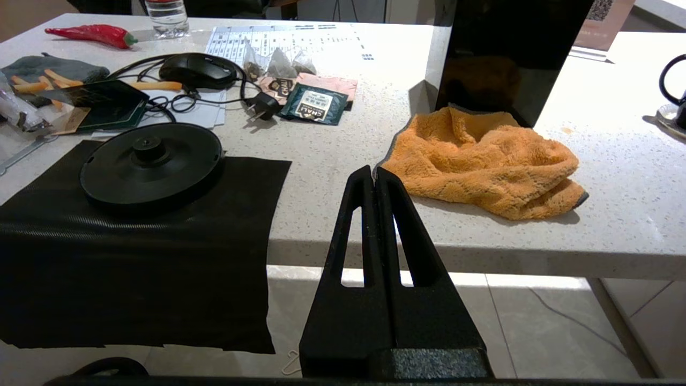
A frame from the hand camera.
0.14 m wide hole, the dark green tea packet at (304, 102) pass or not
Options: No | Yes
Yes
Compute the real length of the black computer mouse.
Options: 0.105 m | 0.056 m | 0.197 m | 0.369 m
0.105 m
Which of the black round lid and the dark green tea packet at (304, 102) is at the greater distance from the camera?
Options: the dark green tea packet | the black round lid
the dark green tea packet
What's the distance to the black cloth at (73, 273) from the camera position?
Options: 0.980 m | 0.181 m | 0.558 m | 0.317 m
0.317 m
